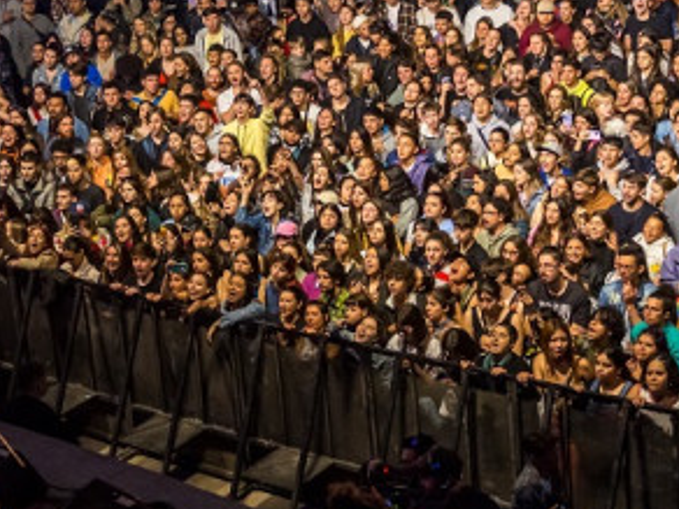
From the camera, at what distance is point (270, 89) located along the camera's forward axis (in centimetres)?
1633

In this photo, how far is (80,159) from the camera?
15468 mm

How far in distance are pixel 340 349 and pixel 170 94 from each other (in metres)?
5.73

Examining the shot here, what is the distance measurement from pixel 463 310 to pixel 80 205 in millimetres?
4555

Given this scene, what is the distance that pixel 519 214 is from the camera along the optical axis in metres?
13.2

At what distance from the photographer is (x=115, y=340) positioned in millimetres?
13045

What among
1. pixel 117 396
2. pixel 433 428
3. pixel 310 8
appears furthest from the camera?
pixel 310 8

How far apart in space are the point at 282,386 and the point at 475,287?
1643 mm

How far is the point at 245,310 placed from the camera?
12.4 meters

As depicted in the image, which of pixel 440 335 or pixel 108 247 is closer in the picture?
pixel 440 335

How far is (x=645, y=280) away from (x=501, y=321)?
1192 mm

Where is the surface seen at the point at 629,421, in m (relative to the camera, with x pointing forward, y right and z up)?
(9.95, 1.82, -1.05)

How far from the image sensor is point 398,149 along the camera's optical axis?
1438 centimetres

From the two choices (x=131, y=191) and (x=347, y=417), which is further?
(x=131, y=191)

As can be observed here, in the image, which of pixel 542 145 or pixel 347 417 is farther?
pixel 542 145

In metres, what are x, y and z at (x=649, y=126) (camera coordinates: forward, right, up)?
(13.39, 2.61, 1.08)

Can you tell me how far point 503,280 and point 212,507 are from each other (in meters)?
2.85

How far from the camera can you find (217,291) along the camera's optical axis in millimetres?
12939

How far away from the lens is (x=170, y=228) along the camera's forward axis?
13.6m

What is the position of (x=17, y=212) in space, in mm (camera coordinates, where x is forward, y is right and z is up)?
(15372, -3064, 395)

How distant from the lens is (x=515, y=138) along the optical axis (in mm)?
14079

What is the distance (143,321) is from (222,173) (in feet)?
9.04

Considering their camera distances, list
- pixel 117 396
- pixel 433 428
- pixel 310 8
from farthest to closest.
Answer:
pixel 310 8 > pixel 117 396 > pixel 433 428
